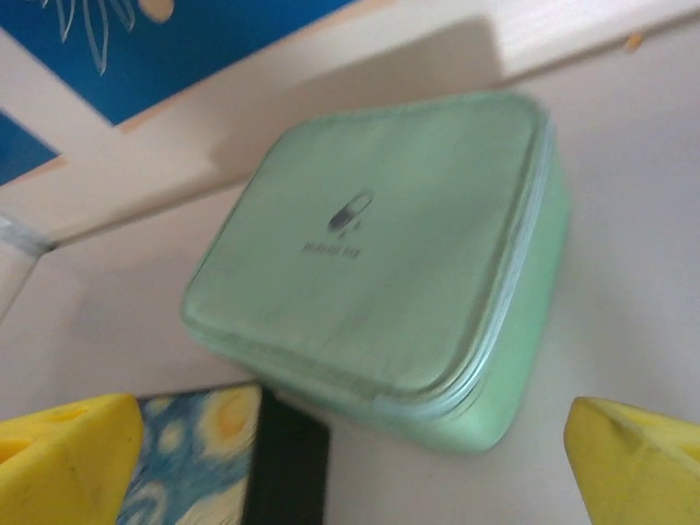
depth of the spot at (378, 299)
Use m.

0.254 m.

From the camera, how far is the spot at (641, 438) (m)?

Close to 0.072 m.

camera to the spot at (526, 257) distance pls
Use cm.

The spot at (526, 257) sits about 23.9 cm away.

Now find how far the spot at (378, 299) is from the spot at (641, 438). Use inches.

7.3 in or so.

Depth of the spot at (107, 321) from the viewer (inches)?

Estimated at 22.2 in.

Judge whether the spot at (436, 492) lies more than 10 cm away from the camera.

Yes

